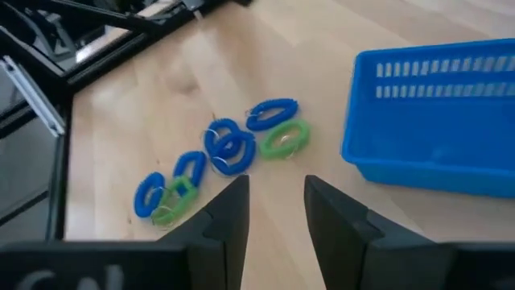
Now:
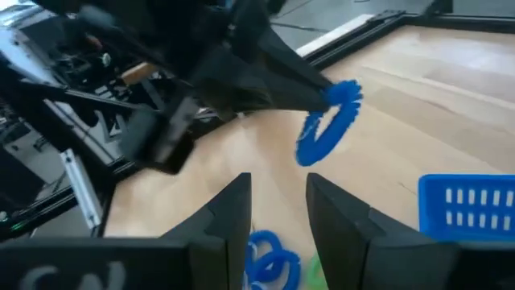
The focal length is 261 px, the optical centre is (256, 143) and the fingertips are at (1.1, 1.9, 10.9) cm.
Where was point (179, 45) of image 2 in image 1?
out of view
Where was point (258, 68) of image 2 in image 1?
out of view
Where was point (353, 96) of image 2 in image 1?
out of view
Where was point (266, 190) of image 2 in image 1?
[226, 85]
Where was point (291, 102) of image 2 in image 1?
out of view
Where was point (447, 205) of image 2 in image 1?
[377, 80]
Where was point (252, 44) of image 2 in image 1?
out of view
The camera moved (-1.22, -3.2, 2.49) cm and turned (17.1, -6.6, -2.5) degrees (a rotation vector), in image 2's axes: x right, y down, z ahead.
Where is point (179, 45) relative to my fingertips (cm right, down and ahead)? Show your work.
Match in image 1: out of view, so can't triangulate
Depth ≈ 15.2 cm
Right of the camera = (x - centre x) * depth / focal length = (179 - 256) * 15.2 / 261 = -4.5 cm
Down from the camera = (y - centre y) * depth / focal length = (45 - 143) * 15.2 / 261 = -5.7 cm
Offset = (right, down, depth) - fingertips = (-4.5, -5.7, 15.2) - (1.1, 1.9, 10.9) = (-5.6, -7.6, 4.3) cm
If I closed now, would that point be between the fingertips? no
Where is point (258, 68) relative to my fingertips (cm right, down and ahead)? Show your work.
Match in image 1: out of view, so can't triangulate
Depth ≈ 15.5 cm
Right of the camera = (x - centre x) * depth / focal length = (258 - 256) * 15.5 / 261 = 0.1 cm
Down from the camera = (y - centre y) * depth / focal length = (68 - 143) * 15.5 / 261 = -4.5 cm
Offset = (right, down, depth) - fingertips = (0.1, -4.5, 15.5) - (1.1, 1.9, 10.9) = (-1.0, -6.4, 4.6) cm
If I closed now, would that point be between the fingertips? no
